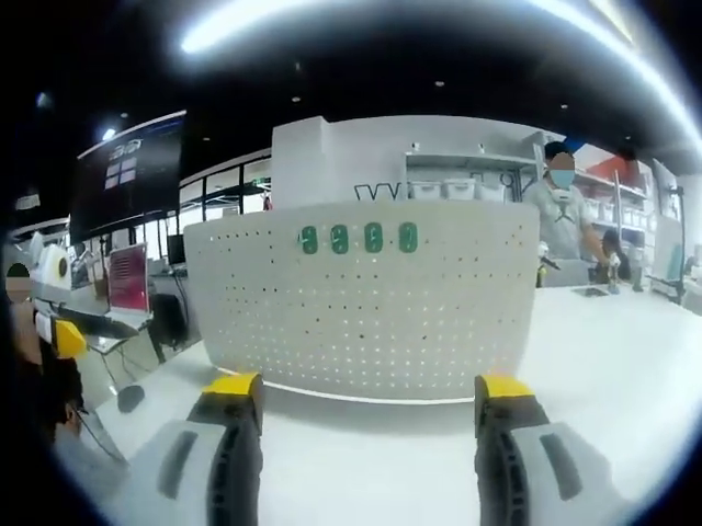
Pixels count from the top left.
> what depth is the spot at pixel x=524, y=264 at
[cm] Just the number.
31
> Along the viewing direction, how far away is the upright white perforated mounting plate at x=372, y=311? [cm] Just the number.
37
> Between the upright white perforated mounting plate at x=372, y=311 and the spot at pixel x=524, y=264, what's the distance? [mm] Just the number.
263
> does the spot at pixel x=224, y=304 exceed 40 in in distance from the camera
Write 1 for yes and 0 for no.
0
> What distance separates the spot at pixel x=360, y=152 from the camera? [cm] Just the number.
269
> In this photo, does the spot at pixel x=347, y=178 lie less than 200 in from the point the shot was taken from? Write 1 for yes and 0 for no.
1
